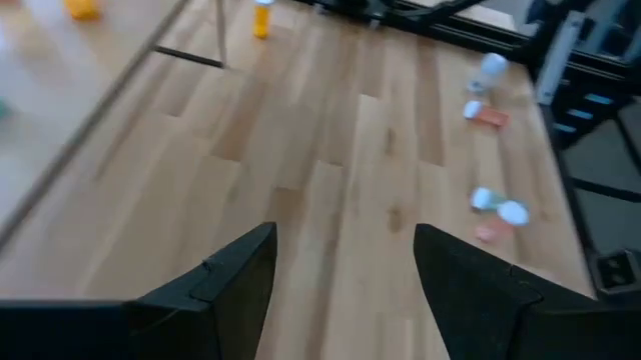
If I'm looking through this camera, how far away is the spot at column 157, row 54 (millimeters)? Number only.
458
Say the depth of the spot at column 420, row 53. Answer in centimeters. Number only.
57.4
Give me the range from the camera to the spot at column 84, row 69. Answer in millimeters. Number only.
233
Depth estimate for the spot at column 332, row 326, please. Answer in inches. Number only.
12.4
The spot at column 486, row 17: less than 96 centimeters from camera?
yes
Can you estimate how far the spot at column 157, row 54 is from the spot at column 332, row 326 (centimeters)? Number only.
42.9
